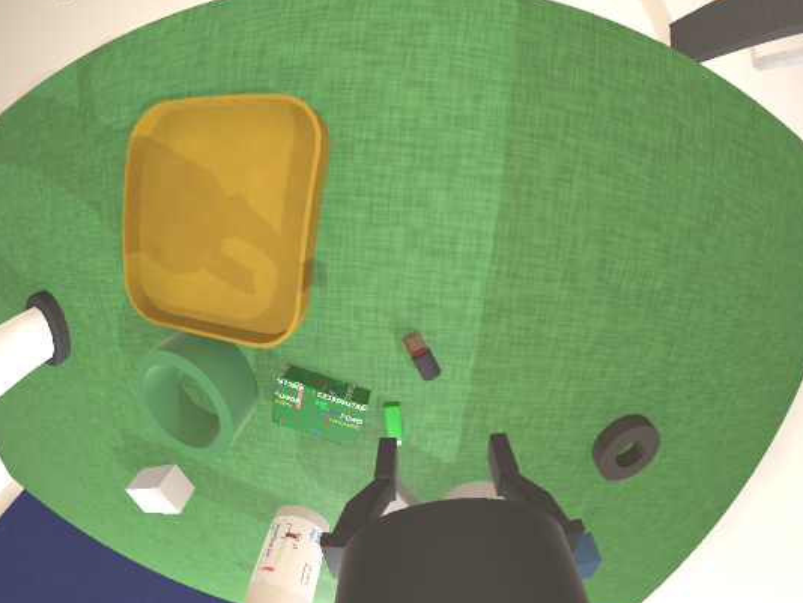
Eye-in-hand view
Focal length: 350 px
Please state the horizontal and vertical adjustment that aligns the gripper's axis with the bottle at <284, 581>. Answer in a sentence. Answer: The planar move that aligns the end effector with the bottle at <284, 581> is 0.131 m left and 0.175 m down.
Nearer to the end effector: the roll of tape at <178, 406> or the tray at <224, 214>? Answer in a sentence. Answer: Comparing distances from the fingertips to the tray at <224, 214> and to the roll of tape at <178, 406>, the shorter one belongs to the tray.
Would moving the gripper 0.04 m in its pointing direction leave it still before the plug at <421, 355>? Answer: yep
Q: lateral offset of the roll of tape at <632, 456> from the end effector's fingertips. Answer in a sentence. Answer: The lateral move that lines the hand up with the roll of tape at <632, 456> is 0.193 m right.
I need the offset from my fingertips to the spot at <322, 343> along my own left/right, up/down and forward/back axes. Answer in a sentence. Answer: In the end effector's own frame, reaching the spot at <322, 343> takes a move of 0.081 m left, 0.016 m up and 0.096 m forward.
